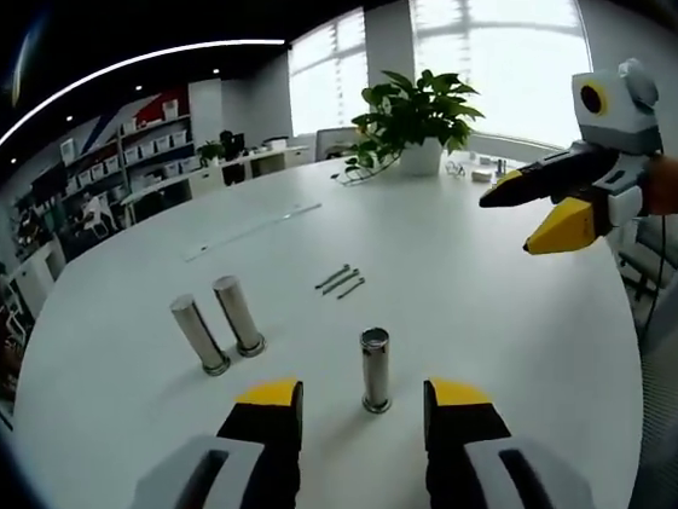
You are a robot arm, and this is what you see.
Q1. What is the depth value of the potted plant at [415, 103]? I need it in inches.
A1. 25.3 inches

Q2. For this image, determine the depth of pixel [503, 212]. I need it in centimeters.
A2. 44.0 centimeters

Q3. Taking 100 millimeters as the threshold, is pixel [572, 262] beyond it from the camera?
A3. yep

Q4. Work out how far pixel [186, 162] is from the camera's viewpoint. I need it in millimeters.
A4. 4040 millimeters

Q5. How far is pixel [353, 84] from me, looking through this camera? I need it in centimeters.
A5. 282.7 centimeters

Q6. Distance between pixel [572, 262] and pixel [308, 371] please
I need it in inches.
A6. 14.7 inches

